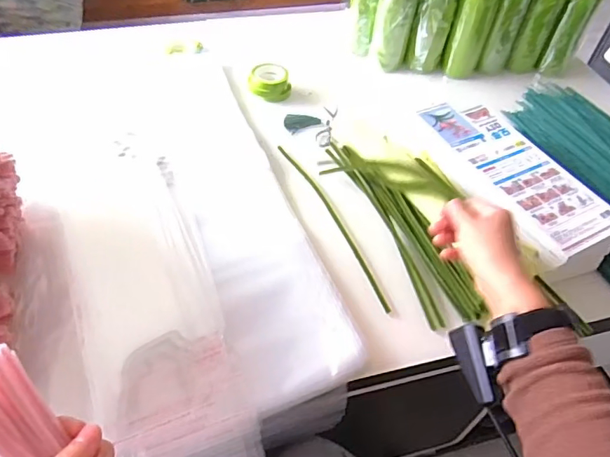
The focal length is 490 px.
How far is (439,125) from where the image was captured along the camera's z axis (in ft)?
2.272

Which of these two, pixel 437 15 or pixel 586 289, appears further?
pixel 437 15

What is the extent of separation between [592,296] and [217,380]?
454 millimetres

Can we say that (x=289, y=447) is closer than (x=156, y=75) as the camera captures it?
Yes

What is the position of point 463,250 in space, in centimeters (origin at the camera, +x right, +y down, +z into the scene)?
(14.7, 2.0, 45.7)

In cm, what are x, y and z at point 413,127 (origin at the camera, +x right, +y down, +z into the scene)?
(15.5, -14.4, 70.4)

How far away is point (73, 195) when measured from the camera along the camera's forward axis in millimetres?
618

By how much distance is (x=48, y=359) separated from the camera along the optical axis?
1.567 ft

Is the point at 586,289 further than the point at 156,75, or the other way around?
the point at 156,75

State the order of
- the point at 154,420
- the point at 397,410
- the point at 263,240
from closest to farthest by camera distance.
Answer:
the point at 154,420 < the point at 263,240 < the point at 397,410

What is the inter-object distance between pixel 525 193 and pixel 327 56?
0.459 metres

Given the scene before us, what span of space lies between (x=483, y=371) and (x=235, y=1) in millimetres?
2149

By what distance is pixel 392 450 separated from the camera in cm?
96.9

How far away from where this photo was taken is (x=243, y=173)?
67.1cm

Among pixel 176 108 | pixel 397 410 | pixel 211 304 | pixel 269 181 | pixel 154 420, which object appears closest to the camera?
pixel 154 420

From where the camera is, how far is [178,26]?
37.27 inches

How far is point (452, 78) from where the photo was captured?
2.939 ft

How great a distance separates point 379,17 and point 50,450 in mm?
791

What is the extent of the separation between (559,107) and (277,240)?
0.557 meters

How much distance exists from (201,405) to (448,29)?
708mm

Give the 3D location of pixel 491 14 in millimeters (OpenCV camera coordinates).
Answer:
(311, -357, 821)

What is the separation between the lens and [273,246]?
1.930 feet

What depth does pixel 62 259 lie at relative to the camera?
0.561 metres
